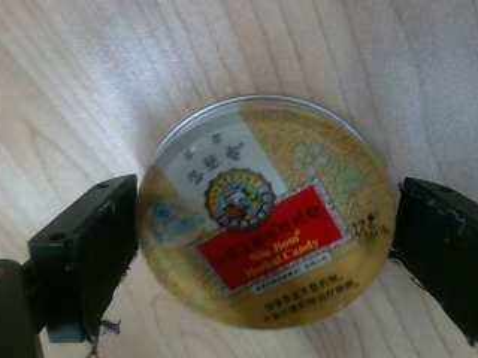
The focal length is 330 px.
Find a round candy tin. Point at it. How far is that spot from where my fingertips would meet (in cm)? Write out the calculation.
Where the fingertips would meet: pixel (259, 197), depth ≈ 11.2 cm
Round candy tin: pixel (266, 200), depth ≈ 8.6 cm
Ahead = object depth − fingertip depth = 8.6 − 11.2 = -2.6 cm
Right of the fingertips ≈ 0.0 cm
Down from the fingertips ≈ -0.1 cm
Distance = √(ahead² + right² + down²) = √((-2.6)² + 0.0² + (-0.1)²) = 2.6 cm
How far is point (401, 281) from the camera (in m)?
0.121
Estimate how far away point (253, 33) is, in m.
0.090
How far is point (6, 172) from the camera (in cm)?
11.3
